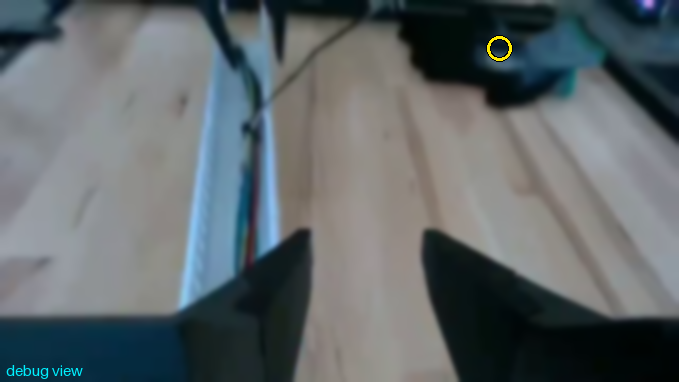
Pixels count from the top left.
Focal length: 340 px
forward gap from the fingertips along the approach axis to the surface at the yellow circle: 0.39 metres.
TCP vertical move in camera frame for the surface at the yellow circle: Up.
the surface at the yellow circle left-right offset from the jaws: Right by 0.20 metres.
